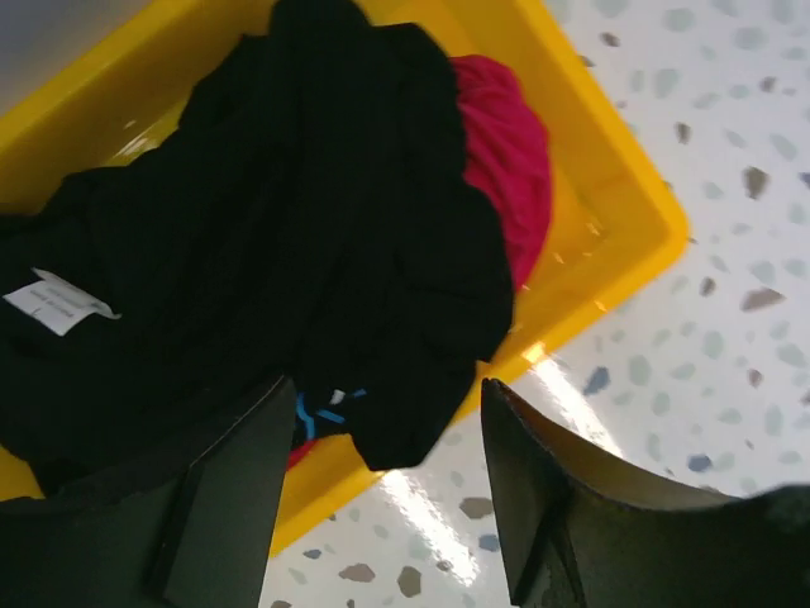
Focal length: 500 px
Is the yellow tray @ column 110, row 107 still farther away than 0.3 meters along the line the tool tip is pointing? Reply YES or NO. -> NO
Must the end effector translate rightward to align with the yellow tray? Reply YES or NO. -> NO
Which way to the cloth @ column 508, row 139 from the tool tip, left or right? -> right
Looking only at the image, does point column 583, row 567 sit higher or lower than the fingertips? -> lower
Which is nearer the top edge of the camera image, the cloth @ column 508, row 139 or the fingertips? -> the cloth @ column 508, row 139
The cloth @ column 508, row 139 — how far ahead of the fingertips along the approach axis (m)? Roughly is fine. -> 0.13
